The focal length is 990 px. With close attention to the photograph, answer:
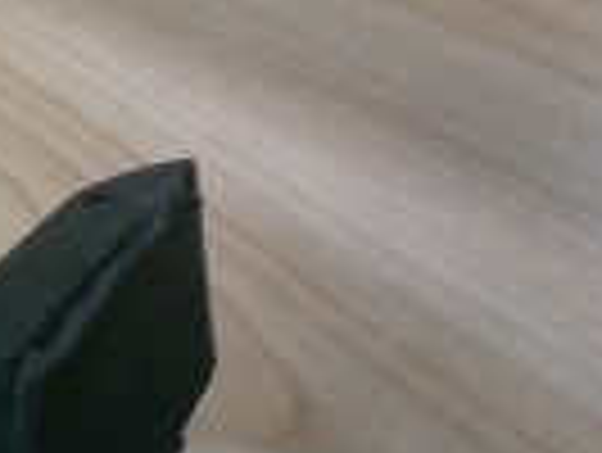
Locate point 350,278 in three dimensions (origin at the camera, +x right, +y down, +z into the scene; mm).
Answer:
(7, 6, 127)

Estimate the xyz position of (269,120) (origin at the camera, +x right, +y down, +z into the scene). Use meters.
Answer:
(-0.004, -0.015, 0.136)

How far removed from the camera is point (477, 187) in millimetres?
127

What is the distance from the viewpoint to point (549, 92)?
0.13 meters

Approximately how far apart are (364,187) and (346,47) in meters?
0.02

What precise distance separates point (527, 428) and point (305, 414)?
2.7cm

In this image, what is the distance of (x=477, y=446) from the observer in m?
0.12

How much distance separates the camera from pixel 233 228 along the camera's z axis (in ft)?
0.44

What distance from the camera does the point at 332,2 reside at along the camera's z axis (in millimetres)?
141

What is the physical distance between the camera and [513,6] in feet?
0.45

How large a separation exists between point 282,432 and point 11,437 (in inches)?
2.30

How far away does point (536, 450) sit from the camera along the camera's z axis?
0.12 meters

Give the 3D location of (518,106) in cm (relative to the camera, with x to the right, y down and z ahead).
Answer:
(2.9, -1.6, 13.0)

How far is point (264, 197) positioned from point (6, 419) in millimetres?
69

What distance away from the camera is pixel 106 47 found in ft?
0.48

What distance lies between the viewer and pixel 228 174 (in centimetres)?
13.4
